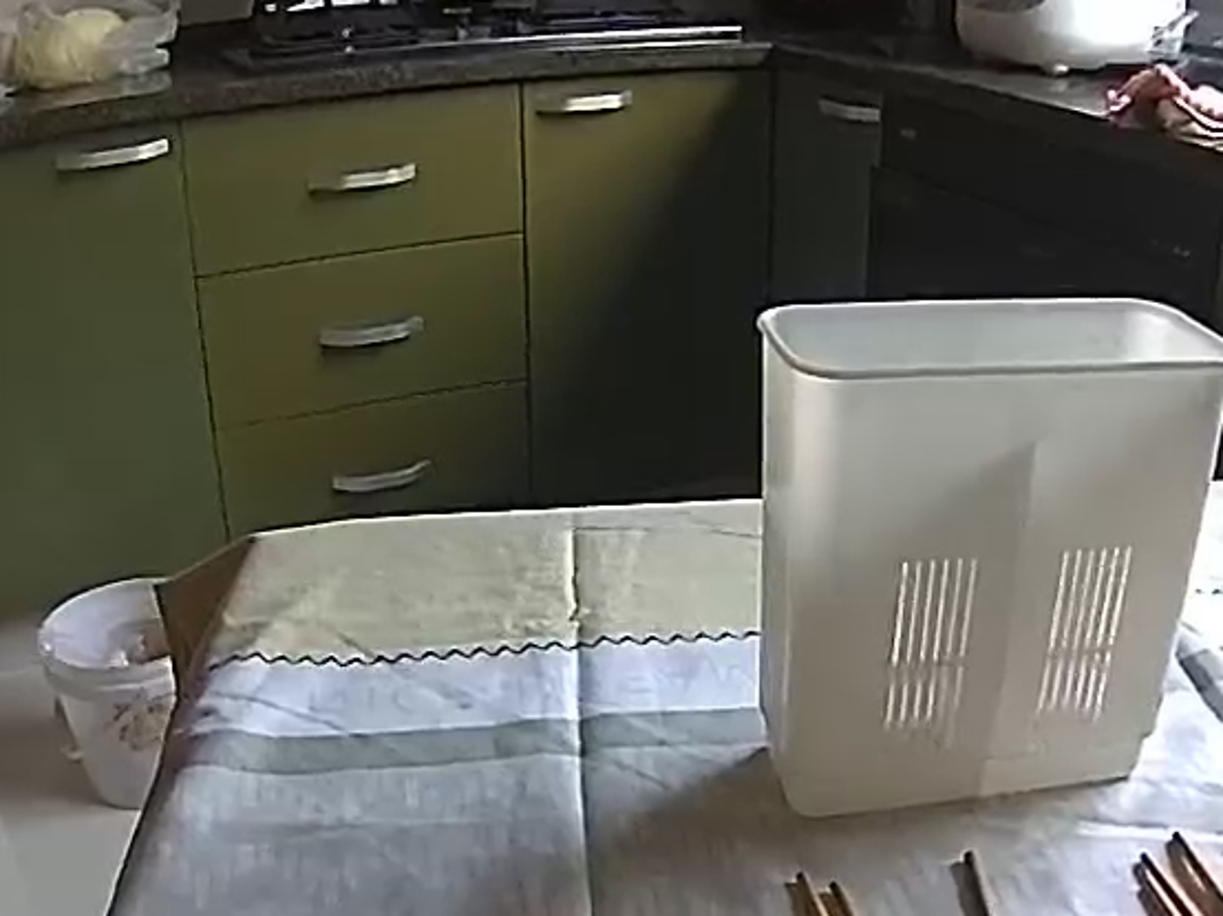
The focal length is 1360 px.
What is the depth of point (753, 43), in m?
1.876
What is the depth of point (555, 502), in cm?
210.9
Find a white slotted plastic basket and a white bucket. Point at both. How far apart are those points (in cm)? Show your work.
White slotted plastic basket: at (983, 480), depth: about 38.7 cm
White bucket: at (100, 647), depth: about 163.7 cm
Offset in the image plane: about 77.8 cm
Depth offset = 163.7 - 38.7 = 125.0 cm
Straight-line distance = sqrt(offset in the image plane^2 + depth offset^2) = sqrt(77.8^2 + 125.0^2) = 147.2 cm
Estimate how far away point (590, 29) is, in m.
1.888
